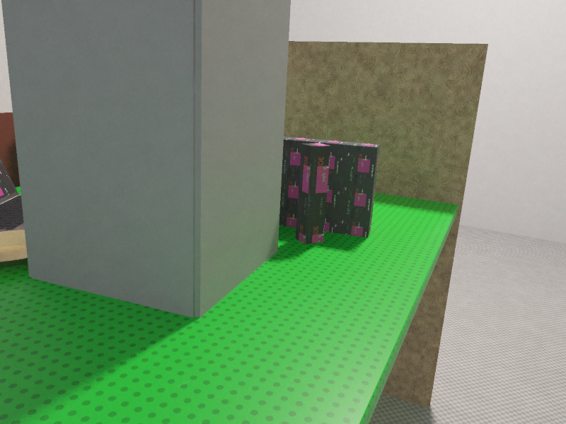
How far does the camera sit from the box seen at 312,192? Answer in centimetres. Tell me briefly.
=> Depth: 92.7 cm.
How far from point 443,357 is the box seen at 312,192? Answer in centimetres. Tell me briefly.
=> About 125.5 cm.
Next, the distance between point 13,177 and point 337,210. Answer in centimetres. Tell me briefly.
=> Looks like 94.3 cm.
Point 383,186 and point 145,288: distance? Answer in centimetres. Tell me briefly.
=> The distance is about 96.4 cm.
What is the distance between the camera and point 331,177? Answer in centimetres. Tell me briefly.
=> Somewhere near 100.9 cm.
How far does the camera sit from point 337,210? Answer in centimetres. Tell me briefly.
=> The camera is 102.3 cm from point 337,210.
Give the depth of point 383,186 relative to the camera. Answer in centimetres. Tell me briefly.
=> Approximately 145.1 cm.
